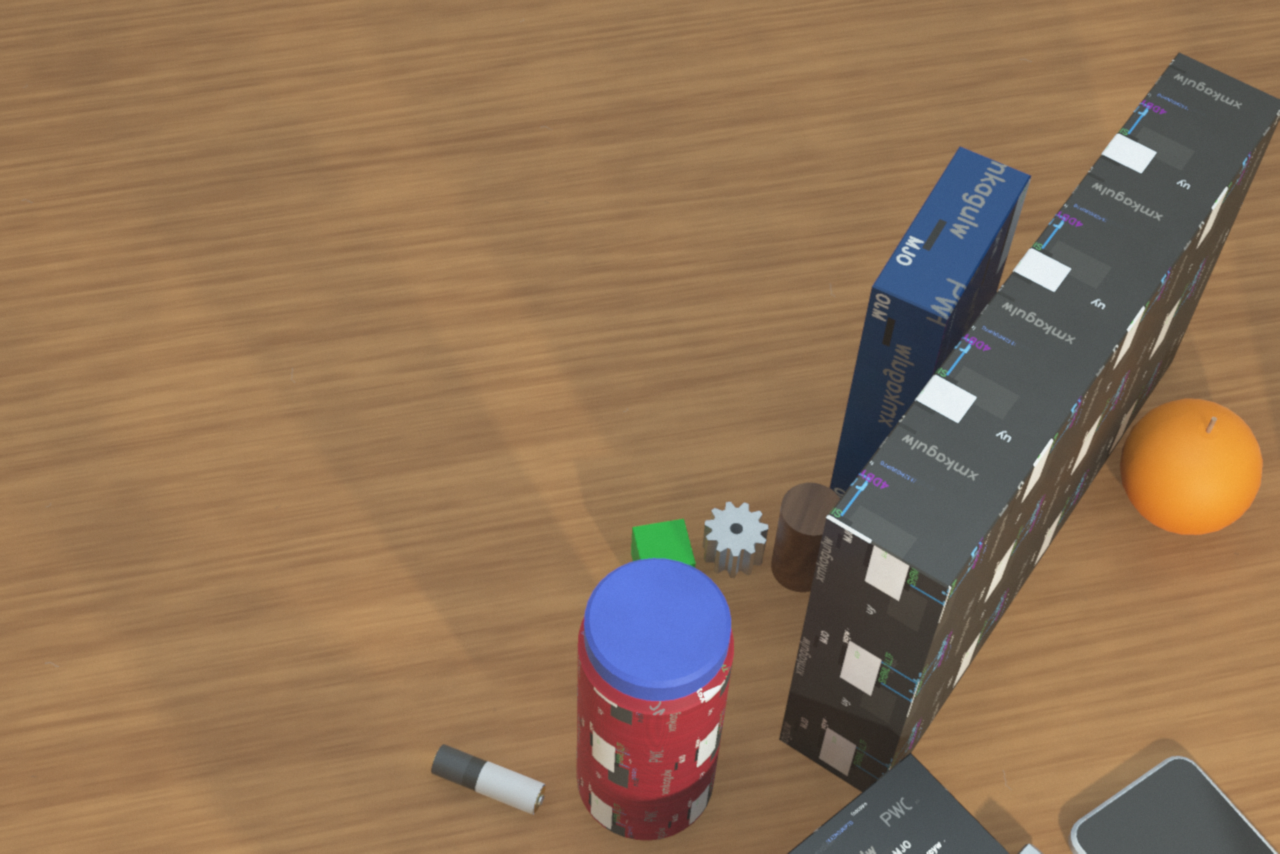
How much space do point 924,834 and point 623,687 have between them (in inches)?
5.57

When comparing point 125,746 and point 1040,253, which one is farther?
point 125,746

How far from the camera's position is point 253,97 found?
107.9 centimetres

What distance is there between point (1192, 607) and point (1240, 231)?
248 mm

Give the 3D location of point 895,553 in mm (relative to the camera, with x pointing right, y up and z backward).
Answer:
(94, -47, -693)

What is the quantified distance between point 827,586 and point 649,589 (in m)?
0.070

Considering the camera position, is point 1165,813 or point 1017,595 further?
point 1017,595

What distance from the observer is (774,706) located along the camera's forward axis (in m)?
0.871

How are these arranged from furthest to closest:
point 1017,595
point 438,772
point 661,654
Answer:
point 1017,595
point 438,772
point 661,654

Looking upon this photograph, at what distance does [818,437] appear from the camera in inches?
37.69

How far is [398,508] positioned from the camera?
92.6cm

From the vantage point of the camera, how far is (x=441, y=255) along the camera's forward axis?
3.337ft

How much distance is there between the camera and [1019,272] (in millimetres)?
771

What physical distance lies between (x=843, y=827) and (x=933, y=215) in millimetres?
259

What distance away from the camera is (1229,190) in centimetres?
81.1

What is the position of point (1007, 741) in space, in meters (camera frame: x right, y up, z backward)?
(0.169, -0.144, -0.865)

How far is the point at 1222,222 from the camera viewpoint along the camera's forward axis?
2.798ft
